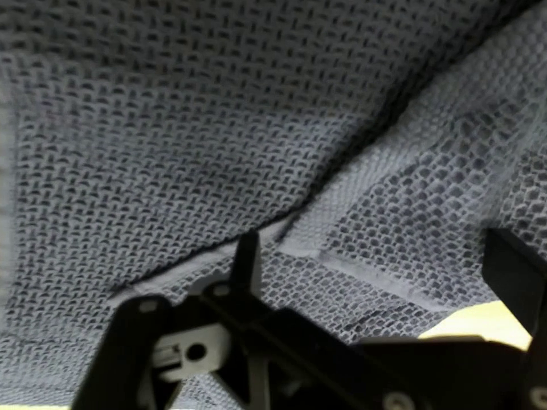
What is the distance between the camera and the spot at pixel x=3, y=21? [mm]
111 millimetres.

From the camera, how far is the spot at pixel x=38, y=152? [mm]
148 millimetres.

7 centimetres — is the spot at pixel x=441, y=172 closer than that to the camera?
No.

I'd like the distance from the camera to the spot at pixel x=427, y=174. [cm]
15.0 centimetres.

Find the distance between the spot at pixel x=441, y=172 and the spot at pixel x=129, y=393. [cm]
11.9 centimetres.

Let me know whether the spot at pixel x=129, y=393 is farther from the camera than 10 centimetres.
No.

